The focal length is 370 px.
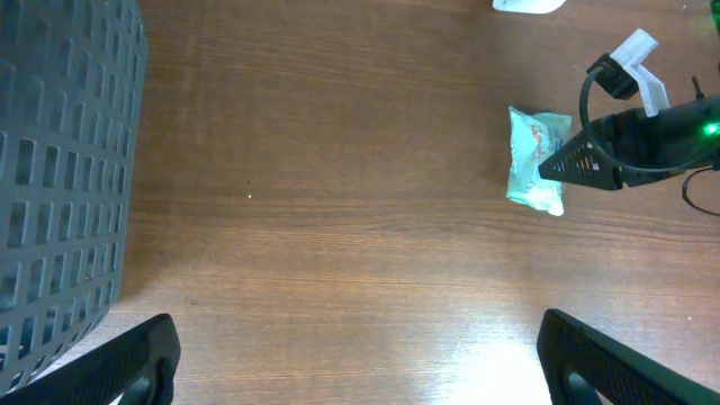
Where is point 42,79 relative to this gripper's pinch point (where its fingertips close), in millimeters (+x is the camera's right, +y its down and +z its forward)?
(-194, -109, 125)

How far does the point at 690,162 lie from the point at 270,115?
1.329ft

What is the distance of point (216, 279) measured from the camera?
1.332 feet

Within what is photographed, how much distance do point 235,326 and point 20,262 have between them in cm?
22.4

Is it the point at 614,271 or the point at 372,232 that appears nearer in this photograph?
the point at 372,232

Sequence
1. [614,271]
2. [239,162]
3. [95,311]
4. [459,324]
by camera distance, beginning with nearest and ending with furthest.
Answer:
[95,311]
[239,162]
[459,324]
[614,271]

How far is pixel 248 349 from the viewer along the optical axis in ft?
1.34

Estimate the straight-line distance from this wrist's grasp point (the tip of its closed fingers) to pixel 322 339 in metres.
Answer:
0.35

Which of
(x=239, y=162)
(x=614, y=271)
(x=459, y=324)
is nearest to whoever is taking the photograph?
(x=239, y=162)

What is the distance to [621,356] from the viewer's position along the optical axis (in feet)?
0.22

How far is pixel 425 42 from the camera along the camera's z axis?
0.45 m

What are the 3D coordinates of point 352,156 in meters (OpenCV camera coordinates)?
(-0.011, -0.055, 0.432)

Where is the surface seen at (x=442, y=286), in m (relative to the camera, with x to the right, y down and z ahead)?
(0.097, 0.100, 0.440)

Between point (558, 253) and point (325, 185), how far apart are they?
307 millimetres

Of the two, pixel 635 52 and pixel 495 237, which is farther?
pixel 495 237

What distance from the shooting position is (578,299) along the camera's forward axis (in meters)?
0.46

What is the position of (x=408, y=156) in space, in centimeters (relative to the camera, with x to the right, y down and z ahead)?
(5.6, -5.6, 44.1)

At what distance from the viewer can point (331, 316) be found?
0.42m

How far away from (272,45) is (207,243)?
9.45 inches

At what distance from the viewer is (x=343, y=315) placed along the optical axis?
423 millimetres

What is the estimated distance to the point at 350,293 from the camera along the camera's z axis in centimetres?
42.5

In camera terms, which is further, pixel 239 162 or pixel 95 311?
pixel 239 162

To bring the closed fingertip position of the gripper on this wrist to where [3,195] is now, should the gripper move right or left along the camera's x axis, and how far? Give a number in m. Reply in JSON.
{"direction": "left", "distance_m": 0.195}

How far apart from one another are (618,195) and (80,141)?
588mm

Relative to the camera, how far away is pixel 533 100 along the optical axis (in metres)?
0.47

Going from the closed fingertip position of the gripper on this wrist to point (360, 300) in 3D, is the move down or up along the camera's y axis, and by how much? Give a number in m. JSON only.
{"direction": "down", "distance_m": 0.080}

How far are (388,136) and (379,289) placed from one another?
18.2cm
